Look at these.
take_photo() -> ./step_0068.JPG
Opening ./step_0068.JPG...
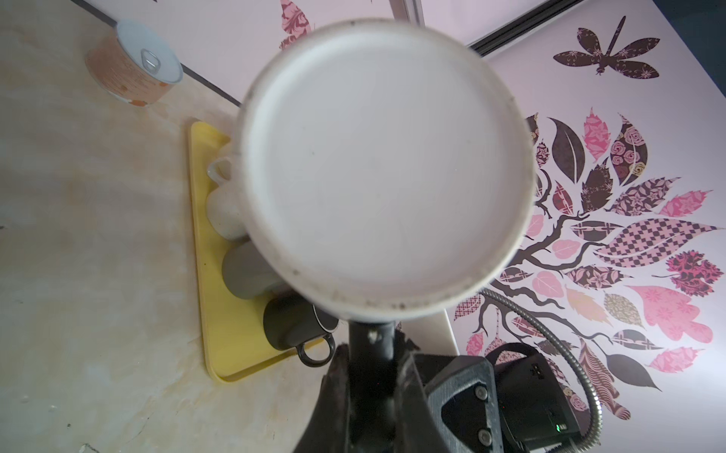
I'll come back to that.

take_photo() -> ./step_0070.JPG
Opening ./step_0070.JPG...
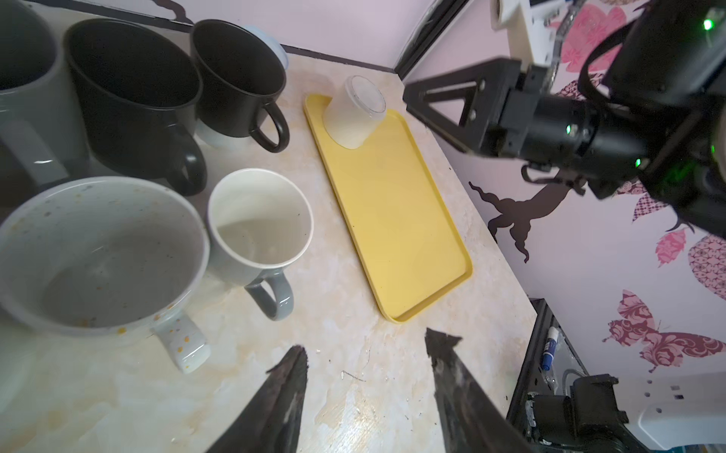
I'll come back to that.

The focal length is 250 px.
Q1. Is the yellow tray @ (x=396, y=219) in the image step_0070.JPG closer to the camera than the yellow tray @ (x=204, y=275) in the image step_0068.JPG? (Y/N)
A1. N

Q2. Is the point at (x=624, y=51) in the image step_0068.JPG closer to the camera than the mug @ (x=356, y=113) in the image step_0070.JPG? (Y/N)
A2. N

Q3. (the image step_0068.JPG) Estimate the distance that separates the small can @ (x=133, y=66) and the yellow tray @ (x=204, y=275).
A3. 25.2 cm

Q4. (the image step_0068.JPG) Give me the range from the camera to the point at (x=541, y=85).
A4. 65.8 cm

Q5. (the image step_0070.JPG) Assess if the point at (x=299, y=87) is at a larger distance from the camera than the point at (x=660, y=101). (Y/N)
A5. Y

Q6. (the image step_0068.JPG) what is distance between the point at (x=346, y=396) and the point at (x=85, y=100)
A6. 42.5 cm

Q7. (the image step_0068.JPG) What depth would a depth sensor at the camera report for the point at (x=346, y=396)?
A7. 6.8 cm

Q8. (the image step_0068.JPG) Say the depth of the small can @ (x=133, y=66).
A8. 30.2 cm

